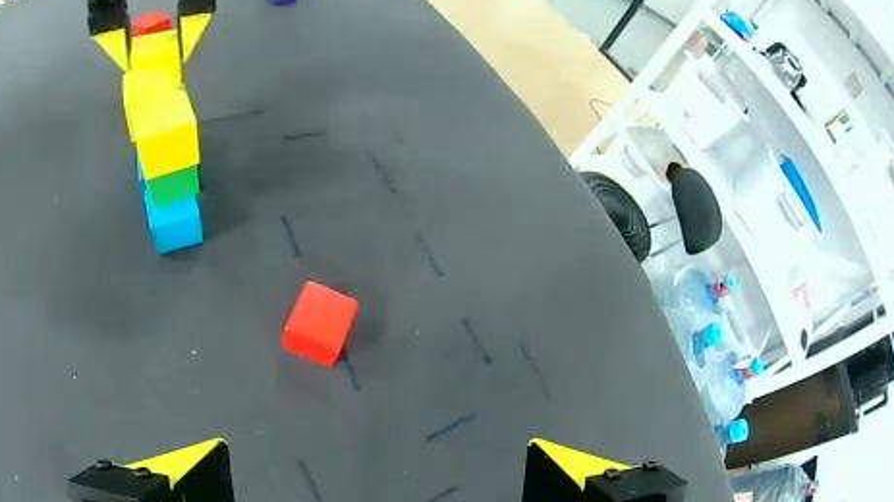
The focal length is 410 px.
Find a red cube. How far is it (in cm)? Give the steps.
Pixel: (317, 327)
Opposite edges: (292, 313), (346, 335)
Size in pixels = √((346 - 292)² + (335 - 313)²) = 58 px
Physical size ≈ 2.9 cm
Depth = focal length × physical size / size in pixels = 410 × 2.9 / 58 = 20.5 cm
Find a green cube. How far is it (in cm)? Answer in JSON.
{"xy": [176, 186], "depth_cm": 18.7}
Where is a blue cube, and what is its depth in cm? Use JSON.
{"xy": [176, 228], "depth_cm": 20.8}
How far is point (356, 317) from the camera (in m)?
0.241
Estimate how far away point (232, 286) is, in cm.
22.7
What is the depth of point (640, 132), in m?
1.233
